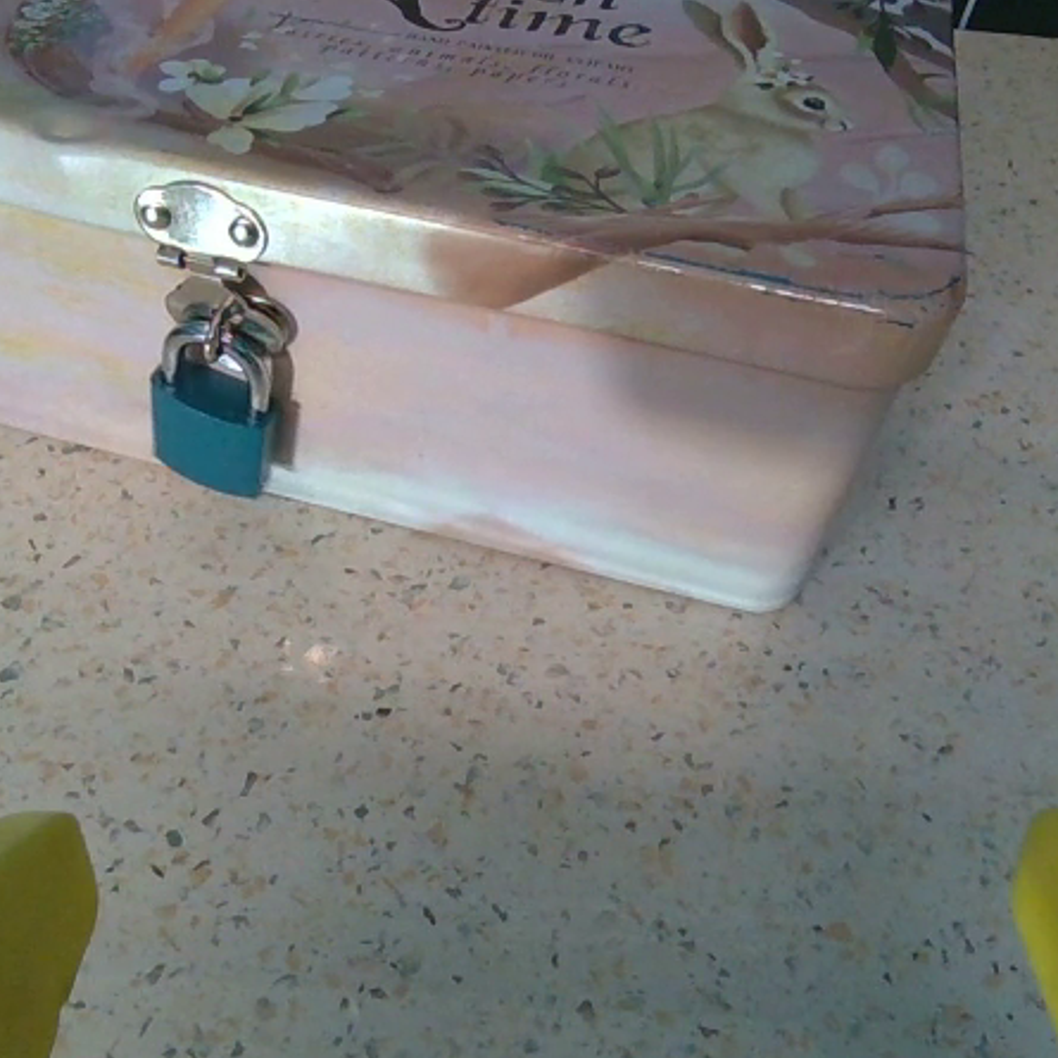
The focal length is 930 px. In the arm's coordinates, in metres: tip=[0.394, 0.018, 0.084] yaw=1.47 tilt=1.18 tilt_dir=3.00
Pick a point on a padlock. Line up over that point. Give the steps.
Padlock: at (217, 422)
Going straight down, the gripper lands at: (513, 1030)
Error right in the picture ≈ -0.061 m
Error up in the picture ≈ 0.096 m
Picture right, in the arm's axes = (cos(yaw), sin(yaw)) = (cos(1.47), sin(1.47)) = (0.101, 0.995)
Picture up, in the arm's axes = (-sin(yaw), cos(yaw)) = (-0.995, 0.101)
Move = error right × picture right + error up × picture up = -0.061 × (0.101, 0.995) + 0.096 × (-0.995, 0.101) = (-0.102, -0.051) m
Target = tip + move = (0.394, 0.018) + (-0.102, -0.051) = (0.292, -0.033) m
Distance to move = √((-0.102)² + (-0.051)²) = 0.114 m
Lined up to begin with (within 0.02 m)? 0.114 ≥ 0.02, so no
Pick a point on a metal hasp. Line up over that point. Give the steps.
Metal hasp: at (205, 224)
Going straight down, the gripper lands at: (513, 1030)
Error right in the picture ≈ -0.056 m
Error up in the picture ≈ 0.101 m
Picture right, in the arm's axes = (cos(yaw), sin(yaw)) = (cos(1.47), sin(1.47)) = (0.101, 0.995)
Picture up, in the arm's axes = (-sin(yaw), cos(yaw)) = (-0.995, 0.101)
Move = error right × picture right + error up × picture up = -0.056 × (0.101, 0.995) + 0.101 × (-0.995, 0.101) = (-0.106, -0.046) m
Target = tip + move = (0.394, 0.018) + (-0.106, -0.046) = (0.288, -0.028) m
Distance to move = √((-0.106)² + (-0.046)²) = 0.116 m
Lined up to begin with (within 0.02 m)? 0.116 ≥ 0.02, so no
